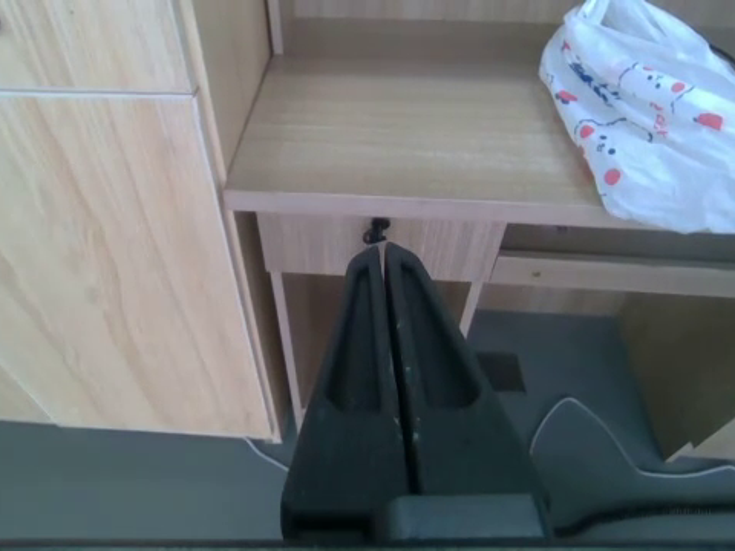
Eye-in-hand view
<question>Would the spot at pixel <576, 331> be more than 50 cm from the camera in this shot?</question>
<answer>yes</answer>
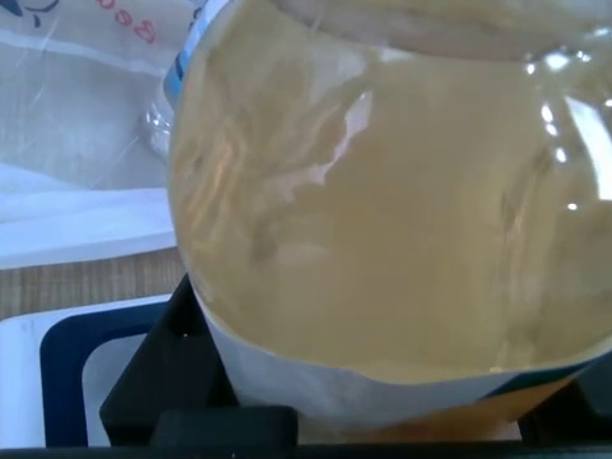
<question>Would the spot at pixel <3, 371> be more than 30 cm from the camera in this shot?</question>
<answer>no</answer>
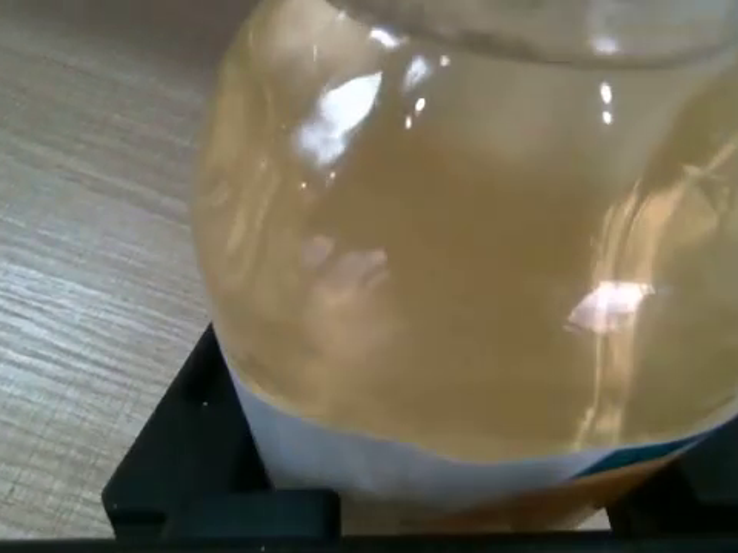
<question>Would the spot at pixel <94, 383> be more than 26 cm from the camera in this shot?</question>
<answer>no</answer>
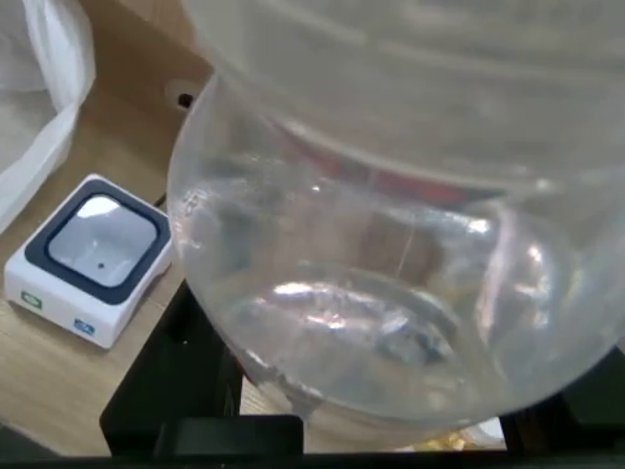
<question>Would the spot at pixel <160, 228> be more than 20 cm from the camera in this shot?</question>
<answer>yes</answer>
